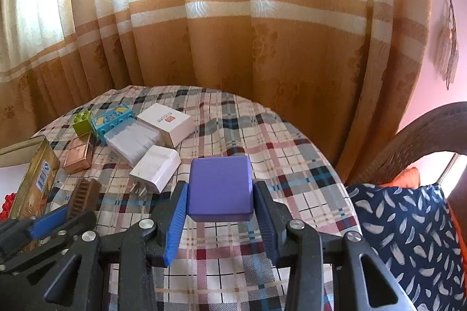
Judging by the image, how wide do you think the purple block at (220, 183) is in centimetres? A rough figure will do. 4 cm.
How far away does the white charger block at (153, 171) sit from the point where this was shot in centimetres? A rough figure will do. 19 cm.
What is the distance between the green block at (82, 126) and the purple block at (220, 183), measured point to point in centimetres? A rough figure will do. 26 cm.
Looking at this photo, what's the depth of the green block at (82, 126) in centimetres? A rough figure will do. 26 cm.
